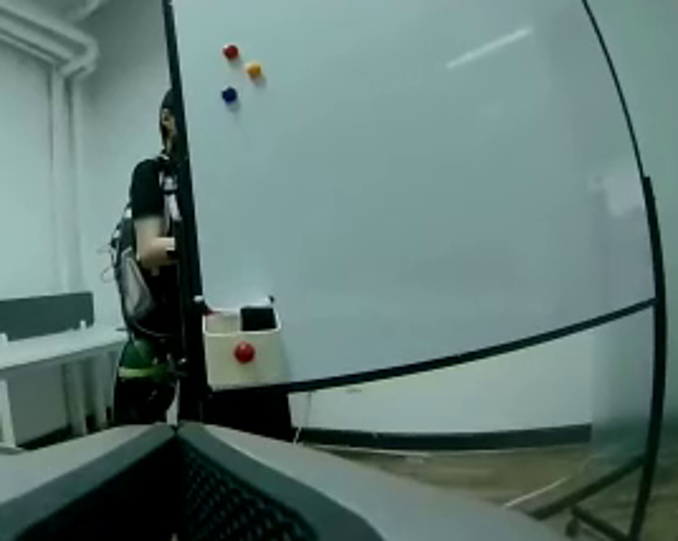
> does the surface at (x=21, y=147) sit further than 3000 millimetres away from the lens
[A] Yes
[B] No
[B]
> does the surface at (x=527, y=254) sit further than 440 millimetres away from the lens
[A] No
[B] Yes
[B]
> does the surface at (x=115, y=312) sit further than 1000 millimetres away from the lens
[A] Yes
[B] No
[A]
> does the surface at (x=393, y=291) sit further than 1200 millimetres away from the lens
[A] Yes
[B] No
[B]
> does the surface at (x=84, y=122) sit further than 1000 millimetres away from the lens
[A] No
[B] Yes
[B]
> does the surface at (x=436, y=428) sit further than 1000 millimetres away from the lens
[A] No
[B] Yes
[B]
